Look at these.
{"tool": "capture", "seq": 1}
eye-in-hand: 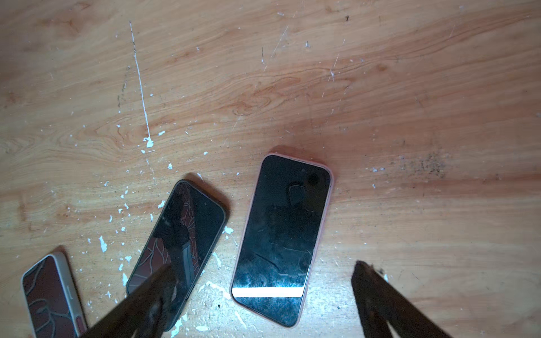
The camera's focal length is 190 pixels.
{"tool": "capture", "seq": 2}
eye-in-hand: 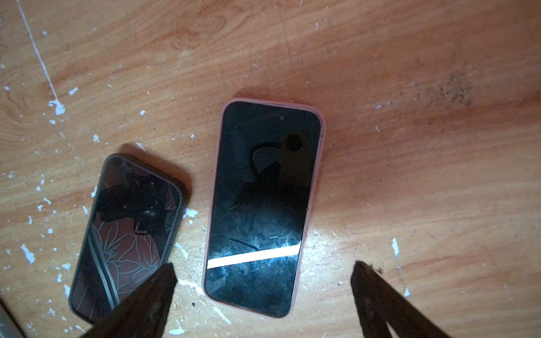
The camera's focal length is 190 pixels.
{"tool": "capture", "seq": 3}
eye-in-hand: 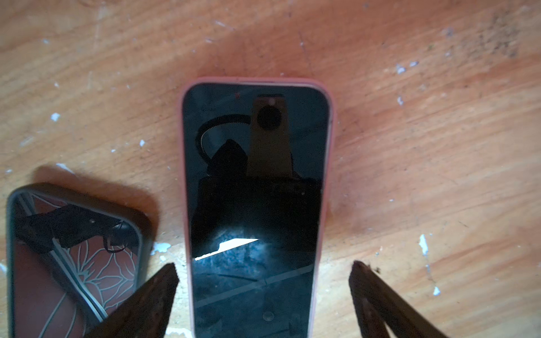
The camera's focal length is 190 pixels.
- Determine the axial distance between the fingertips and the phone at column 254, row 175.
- 1 in
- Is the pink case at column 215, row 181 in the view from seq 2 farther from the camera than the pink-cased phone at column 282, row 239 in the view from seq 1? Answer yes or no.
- no
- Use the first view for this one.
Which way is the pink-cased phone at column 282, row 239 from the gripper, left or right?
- right
